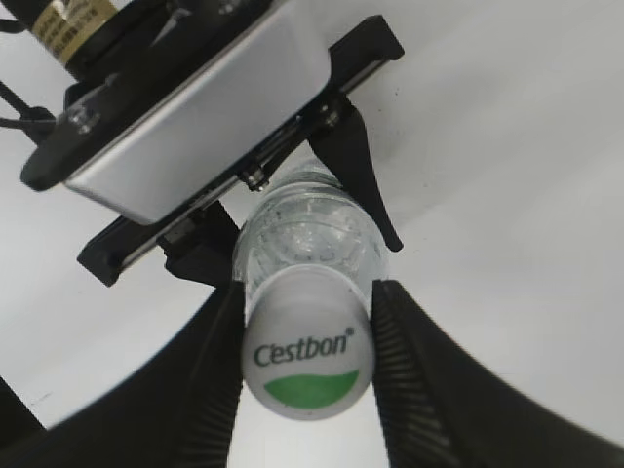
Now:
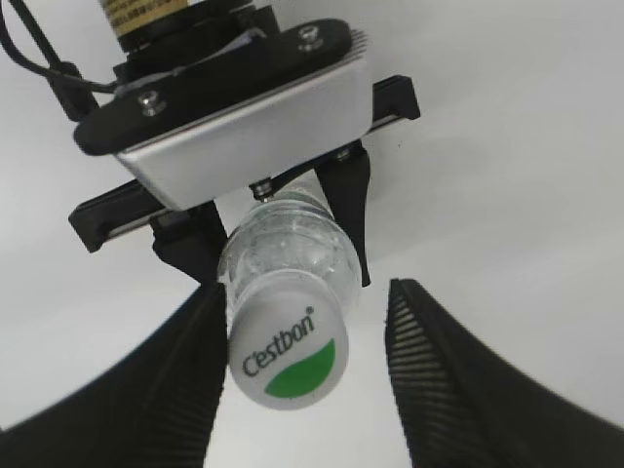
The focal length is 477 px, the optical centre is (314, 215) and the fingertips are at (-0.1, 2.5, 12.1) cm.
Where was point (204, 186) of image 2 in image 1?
[166, 191]
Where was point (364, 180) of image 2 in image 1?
[363, 141]
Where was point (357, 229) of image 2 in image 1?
[371, 196]
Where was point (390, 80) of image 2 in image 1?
[361, 25]
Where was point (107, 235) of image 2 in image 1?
[121, 265]
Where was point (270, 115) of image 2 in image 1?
[209, 93]
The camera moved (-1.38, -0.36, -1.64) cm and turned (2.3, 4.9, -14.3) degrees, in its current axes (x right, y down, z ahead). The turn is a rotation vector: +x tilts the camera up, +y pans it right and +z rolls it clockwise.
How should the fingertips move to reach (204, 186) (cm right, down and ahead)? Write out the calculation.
In image 1: (166, 191)
Lens distortion: small
Corrected for the turn = (166, 191) rotated by (-2.3, -4.9, 14.3) degrees = (129, 168)
Parallax in x = 129 - 204 = -75 px
Pixels from centre = 129 - 314 = -185 px
Depth = (focal length × move right - pixels from centre × move ahead) / parallax = (477 × (-1.38) - (-185) × (-1.64)) / (-75) = (-658.26 - 303.4) / (-75) = -961.66 / (-75) = 12.8 cm
Right of the camera = (x - centre x) × depth / focal length = (204 - 314) × 12.8 / 477 = -3.0 cm
Down from the camera = (y - centre y) × depth / focal length = (186 - 215) × 12.8 / 477 = -0.8 cm
From the fingertips = (right, down, depth) - fingertips = (-3.0, -0.8, 12.8) - (-0.1, 2.5, 12.1) = (-2.9, -3.3, 0.7) cm
Is that point where the fingertips would close? no
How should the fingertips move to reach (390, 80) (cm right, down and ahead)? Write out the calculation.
In image 1: (361, 25)
Lens distortion: small
Corrected for the turn = (361, 25) rotated by (-2.3, -4.9, 14.3) degrees = (362, 60)
Parallax in x = 362 - 390 = -28 px
Pixels from centre = 362 - 314 = 48 px
Depth = (focal length × move right - pixels from centre × move ahead) / parallax = (477 × (-1.38) - 48 × (-1.64)) / (-28) = (-658.26 - (-78.72)) / (-28) = -579.54 / (-28) = 20.7 cm
Right of the camera = (x - centre x) × depth / focal length = (390 - 314) × 20.7 / 477 = 3.3 cm
Down from the camera = (y - centre y) × depth / focal length = (80 - 215) × 20.7 / 477 = -5.9 cm
From the fingertips = (right, down, depth) - fingertips = (3.3, -5.9, 20.7) - (-0.1, 2.5, 12.1) = (3.4, -8.4, 8.6) cm
Is that point where the fingertips would close? no
